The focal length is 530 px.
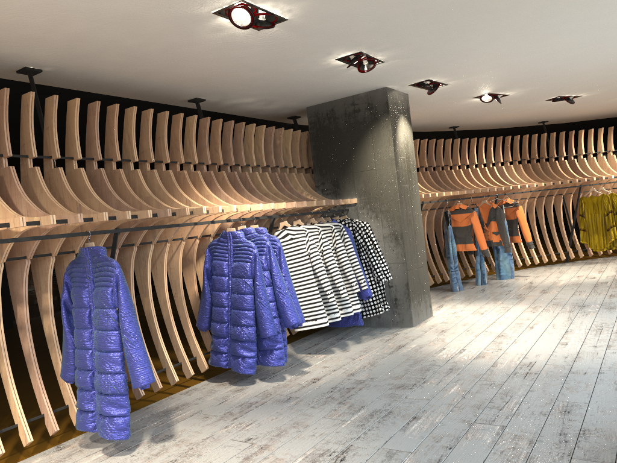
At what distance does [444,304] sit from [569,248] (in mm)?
4222

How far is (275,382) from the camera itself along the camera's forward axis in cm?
459

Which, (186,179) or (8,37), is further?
(186,179)

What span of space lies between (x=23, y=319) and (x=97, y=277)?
31.6 inches

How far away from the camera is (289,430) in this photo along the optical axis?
349cm

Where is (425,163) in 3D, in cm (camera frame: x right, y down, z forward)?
(200, -101, 913)

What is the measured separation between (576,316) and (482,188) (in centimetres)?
392

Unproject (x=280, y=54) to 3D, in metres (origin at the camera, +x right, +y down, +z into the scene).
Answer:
(-0.24, -1.42, 4.54)

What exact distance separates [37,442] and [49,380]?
1930 mm

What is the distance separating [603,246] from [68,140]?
9008 mm

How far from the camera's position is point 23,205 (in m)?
3.69

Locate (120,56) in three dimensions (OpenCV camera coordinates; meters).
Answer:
(-1.45, -1.29, 4.14)

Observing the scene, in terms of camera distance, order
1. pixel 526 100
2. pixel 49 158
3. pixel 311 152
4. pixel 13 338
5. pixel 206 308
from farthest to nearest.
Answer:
pixel 13 338, pixel 526 100, pixel 311 152, pixel 206 308, pixel 49 158

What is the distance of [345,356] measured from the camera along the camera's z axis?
518 cm

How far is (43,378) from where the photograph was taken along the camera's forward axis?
5.71m

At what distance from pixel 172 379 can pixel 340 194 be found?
3.02m

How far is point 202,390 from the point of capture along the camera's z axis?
4583 mm

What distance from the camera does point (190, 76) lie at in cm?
488

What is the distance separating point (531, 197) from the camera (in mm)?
10025

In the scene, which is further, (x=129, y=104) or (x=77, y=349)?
(x=129, y=104)

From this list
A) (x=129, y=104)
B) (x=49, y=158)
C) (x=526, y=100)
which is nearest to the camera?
(x=49, y=158)

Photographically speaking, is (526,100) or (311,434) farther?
(526,100)

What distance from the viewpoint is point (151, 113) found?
15.8 feet
